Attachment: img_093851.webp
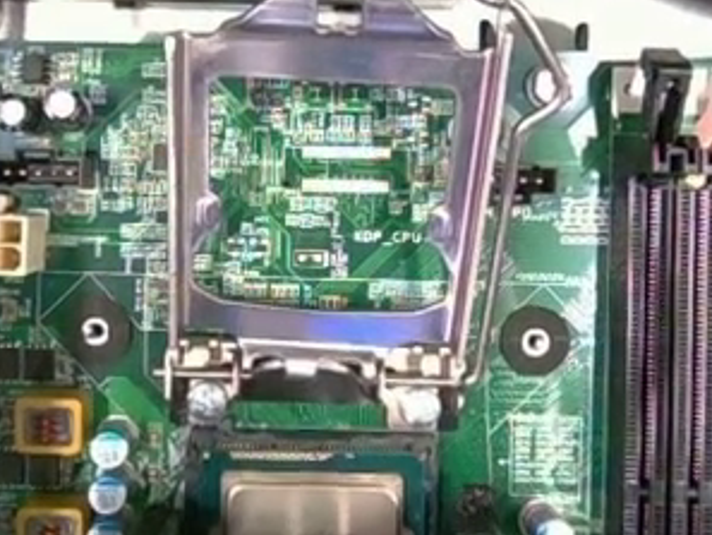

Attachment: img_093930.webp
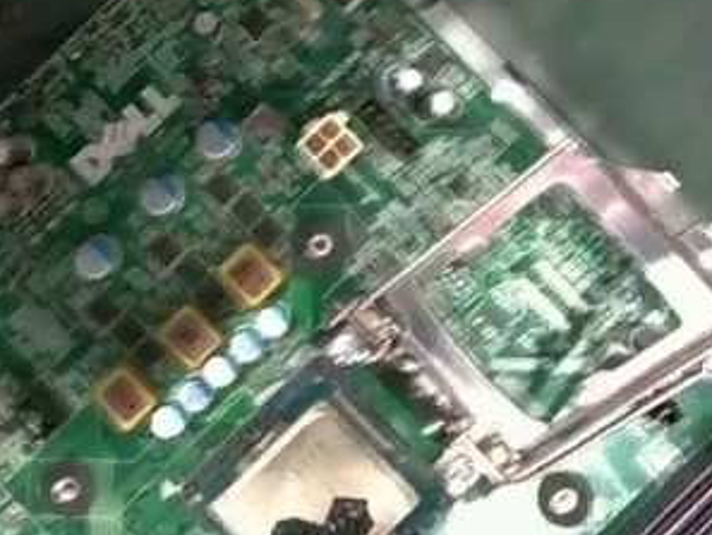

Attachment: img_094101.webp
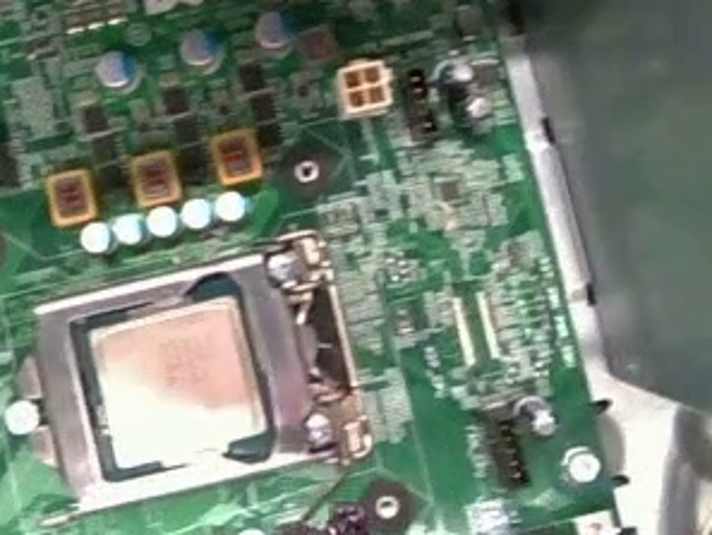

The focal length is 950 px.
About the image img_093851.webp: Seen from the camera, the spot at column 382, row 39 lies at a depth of 13.0 centimetres.
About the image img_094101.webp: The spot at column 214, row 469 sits 20.5 centimetres from the camera.
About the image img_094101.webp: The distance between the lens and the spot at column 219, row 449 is 20.5 centimetres.
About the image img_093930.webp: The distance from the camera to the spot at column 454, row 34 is 21.2 centimetres.
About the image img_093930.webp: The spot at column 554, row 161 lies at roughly 20.2 centimetres from the camera.
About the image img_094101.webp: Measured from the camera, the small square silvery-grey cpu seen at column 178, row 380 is 20.3 centimetres away.
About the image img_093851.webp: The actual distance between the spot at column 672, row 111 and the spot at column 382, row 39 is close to 5.3 centimetres.
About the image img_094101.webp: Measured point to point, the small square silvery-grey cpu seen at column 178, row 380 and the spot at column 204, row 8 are 8.2 centimetres apart.
